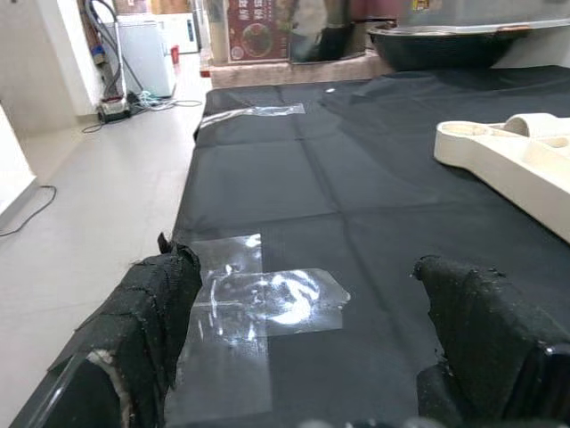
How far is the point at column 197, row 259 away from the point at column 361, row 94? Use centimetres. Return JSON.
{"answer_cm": 66.5}

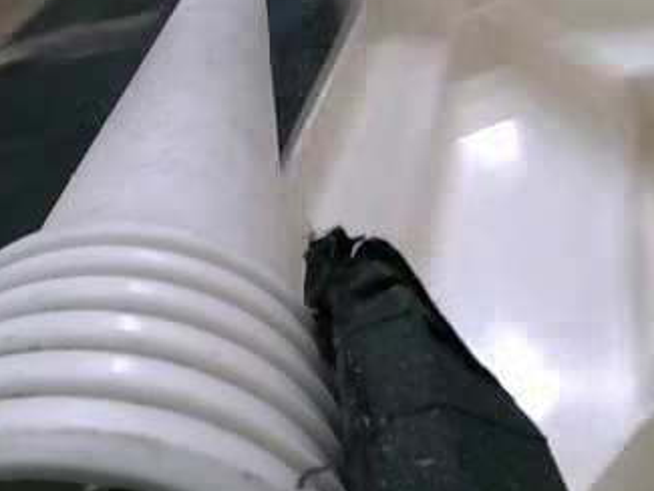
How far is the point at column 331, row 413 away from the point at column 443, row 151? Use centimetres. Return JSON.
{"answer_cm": 27.8}

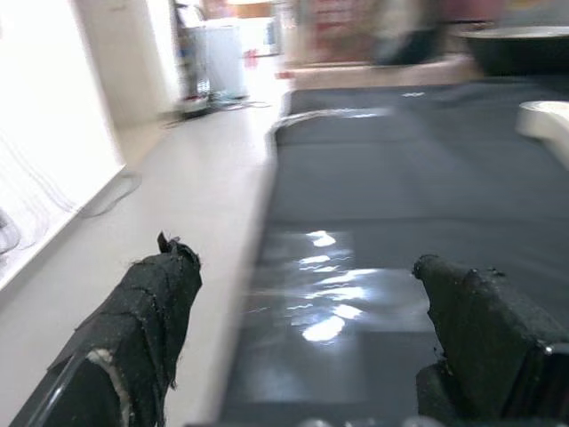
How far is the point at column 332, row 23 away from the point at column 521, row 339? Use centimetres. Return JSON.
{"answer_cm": 111.3}

